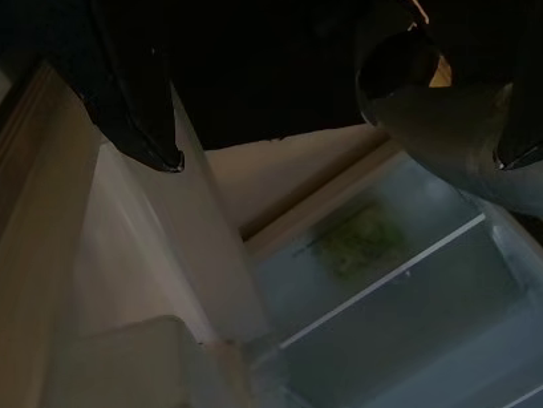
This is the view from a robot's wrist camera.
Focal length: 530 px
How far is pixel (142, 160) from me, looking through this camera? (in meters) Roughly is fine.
0.11 m
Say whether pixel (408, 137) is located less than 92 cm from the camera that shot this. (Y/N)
Y
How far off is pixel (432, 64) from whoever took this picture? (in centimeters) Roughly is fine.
52 cm
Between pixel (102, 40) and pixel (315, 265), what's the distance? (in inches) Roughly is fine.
31 in
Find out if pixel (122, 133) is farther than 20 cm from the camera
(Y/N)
N
